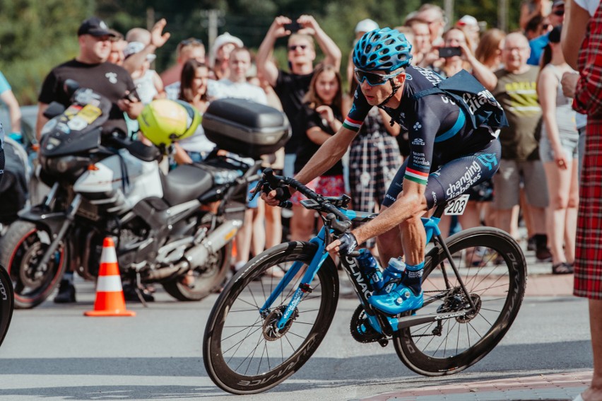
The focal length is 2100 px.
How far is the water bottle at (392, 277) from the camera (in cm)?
1114.8
